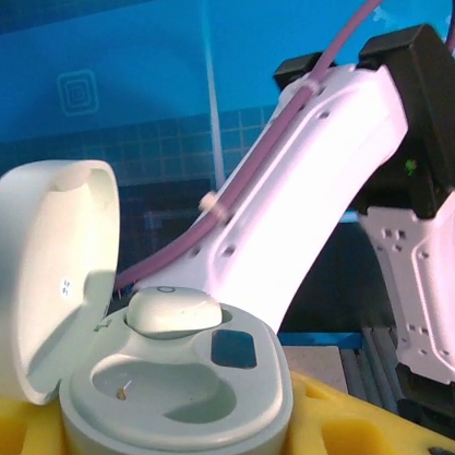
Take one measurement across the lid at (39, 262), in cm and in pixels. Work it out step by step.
Real size: about 3.9 cm
Endpoints: (20, 399), (54, 162)
Size in pixels = sqrt((54 - 20)^2 + (399 - 162)^2) = 239 px
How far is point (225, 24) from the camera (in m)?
0.683
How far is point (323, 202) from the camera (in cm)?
21.5
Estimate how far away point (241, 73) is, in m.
0.697
